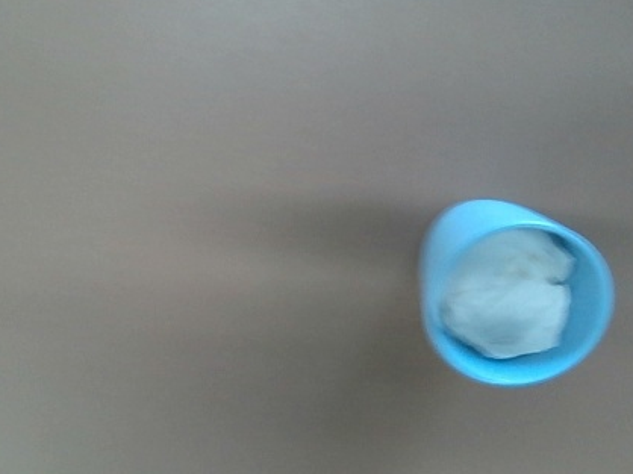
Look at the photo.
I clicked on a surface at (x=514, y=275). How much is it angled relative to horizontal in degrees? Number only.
18

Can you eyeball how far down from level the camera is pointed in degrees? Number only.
74

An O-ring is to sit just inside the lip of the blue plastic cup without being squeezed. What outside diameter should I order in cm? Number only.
7.1

